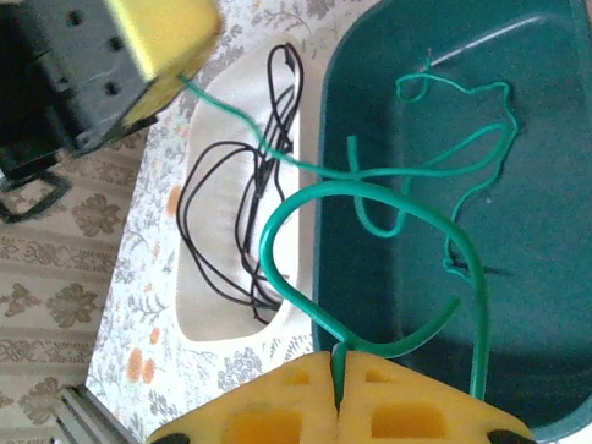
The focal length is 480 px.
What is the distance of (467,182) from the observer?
287mm

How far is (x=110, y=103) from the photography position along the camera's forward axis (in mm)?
191

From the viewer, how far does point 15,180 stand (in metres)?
0.194

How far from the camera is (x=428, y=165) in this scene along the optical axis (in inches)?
12.31

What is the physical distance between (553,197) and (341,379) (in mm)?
214

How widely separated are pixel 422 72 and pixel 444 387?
290mm

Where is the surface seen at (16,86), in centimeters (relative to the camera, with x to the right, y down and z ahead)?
(-11.0, -5.4, 19.2)

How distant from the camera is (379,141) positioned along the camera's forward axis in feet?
1.088

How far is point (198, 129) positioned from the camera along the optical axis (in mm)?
460

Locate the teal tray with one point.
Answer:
[548, 64]

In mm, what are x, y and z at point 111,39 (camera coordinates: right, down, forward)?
(-69, -69, 181)

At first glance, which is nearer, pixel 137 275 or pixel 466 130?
pixel 466 130

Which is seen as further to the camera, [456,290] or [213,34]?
[456,290]

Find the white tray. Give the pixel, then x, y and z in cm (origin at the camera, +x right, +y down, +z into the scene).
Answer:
(212, 313), at (-7.0, 7.7, 41.5)

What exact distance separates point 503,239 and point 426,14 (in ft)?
0.480

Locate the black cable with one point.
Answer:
(199,174)

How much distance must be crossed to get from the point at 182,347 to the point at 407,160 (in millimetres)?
321

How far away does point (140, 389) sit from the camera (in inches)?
22.41

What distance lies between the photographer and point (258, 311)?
1.371 ft
